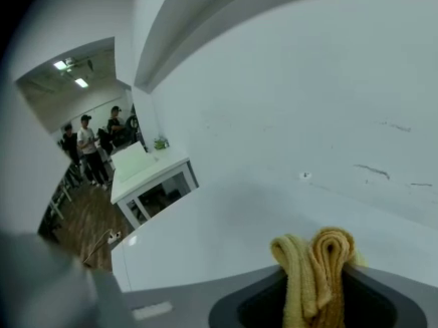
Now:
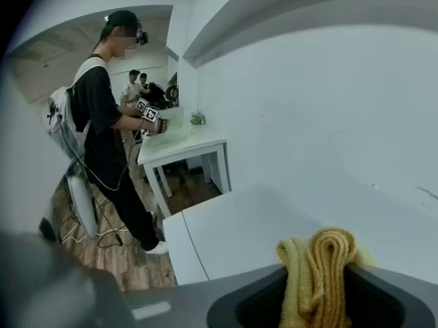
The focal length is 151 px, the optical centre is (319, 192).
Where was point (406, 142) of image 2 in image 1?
[330, 121]
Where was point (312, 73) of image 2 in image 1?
[235, 76]
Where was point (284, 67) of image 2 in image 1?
[213, 76]
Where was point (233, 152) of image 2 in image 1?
[197, 169]
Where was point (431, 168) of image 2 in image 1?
[363, 141]
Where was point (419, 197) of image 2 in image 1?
[361, 175]
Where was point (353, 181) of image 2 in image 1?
[295, 173]
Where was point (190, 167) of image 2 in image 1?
[167, 191]
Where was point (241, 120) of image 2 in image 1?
[195, 136]
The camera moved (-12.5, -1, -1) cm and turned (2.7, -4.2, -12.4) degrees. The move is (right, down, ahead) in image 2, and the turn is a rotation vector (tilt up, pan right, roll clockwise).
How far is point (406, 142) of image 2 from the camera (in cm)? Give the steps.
Match in image 1: (330, 121)
Lens distortion: too large to triangulate
Depth by eye ≈ 31.7 cm
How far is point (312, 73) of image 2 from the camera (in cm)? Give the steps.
Match in image 1: (235, 76)
Lens distortion: too large to triangulate
Depth by eye ≈ 39.8 cm
